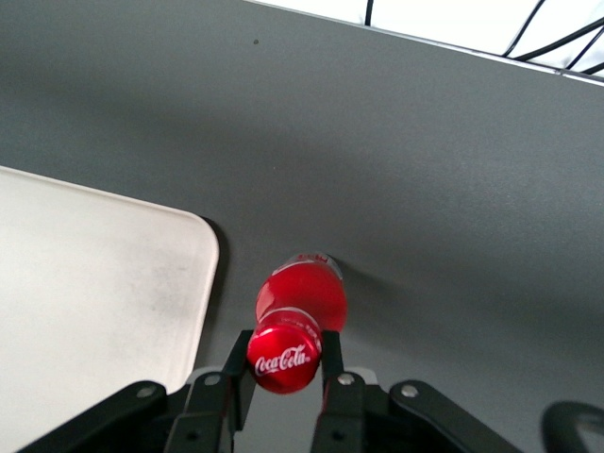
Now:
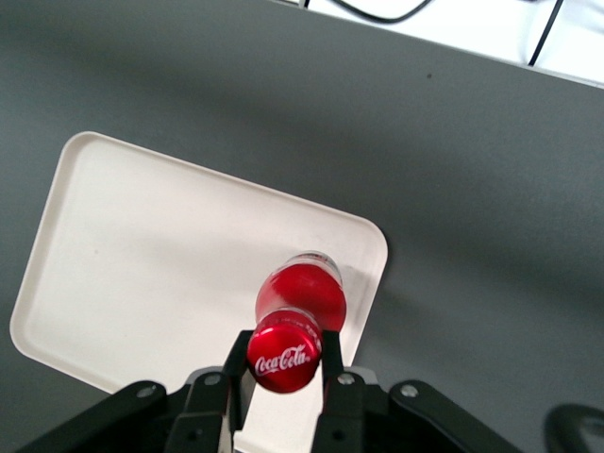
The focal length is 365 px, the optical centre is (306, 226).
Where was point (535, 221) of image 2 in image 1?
[381, 200]
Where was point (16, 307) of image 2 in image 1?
out of view
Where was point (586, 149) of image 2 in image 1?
[429, 116]
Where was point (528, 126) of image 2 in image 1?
[367, 94]
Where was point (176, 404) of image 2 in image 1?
on the gripper
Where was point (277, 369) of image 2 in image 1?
moved
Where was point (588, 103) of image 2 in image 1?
[427, 65]
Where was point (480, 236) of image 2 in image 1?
[324, 222]
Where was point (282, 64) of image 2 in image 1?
[88, 36]
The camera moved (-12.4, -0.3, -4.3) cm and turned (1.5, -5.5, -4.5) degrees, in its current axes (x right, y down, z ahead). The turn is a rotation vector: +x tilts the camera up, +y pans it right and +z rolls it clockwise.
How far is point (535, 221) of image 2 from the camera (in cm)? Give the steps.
Match in image 1: (381, 200)
Lens distortion: small
Without the rotation = (381, 200) rotated by (-1.5, 5.5, 4.5) degrees = (420, 217)
Disparity in x = 420 − 535 = -115 px
Pixels from centre = 420 − 306 = 114 px
Depth = (focal length × move right − pixels from centre × move ahead) / disparity = (365 × (-12.4) − 114 × (-4.3)) / (-115) = (-4526 − (-490.2)) / (-115) = -4035.8 / (-115) = 35.1 cm
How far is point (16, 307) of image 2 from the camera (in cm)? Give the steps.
Match in image 1: out of view, so can't triangulate
Depth by eye ≈ 41.9 cm
